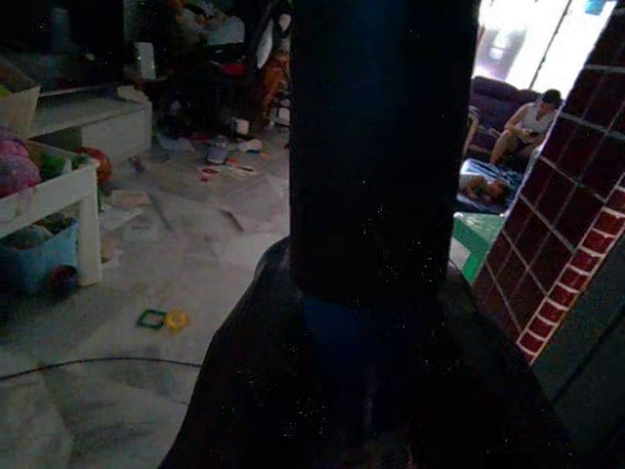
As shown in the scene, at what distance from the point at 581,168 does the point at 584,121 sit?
0.197ft

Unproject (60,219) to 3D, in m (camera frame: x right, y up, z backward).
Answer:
(-0.765, 0.032, -1.204)

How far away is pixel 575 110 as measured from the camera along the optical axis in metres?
0.44

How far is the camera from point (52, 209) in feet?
3.20

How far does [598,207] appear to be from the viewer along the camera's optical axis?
0.35 meters

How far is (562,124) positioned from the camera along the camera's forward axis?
46.0 cm

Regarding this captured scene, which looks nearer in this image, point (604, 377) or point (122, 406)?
point (604, 377)

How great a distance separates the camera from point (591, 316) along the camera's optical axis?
36.6 cm

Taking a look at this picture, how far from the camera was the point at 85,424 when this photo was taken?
2.857ft

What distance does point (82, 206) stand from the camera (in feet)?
3.59

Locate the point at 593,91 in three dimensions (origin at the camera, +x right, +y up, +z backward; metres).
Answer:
(0.297, 0.146, -0.421)

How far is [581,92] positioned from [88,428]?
42.01 inches

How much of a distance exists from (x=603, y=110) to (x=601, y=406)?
289 mm

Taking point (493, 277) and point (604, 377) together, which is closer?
point (604, 377)

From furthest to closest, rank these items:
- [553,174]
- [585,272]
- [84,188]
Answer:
[84,188] > [553,174] > [585,272]

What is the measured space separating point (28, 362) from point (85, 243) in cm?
34.4

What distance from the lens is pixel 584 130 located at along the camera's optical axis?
41.4cm
